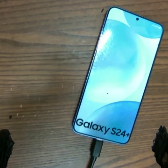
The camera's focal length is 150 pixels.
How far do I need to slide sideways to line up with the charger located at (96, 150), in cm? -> 1.3 cm to the right
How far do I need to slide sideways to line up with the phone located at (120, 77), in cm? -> 4.2 cm to the right
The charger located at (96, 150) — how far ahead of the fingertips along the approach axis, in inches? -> 2.4 in
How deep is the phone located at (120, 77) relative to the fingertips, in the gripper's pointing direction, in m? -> 0.096 m
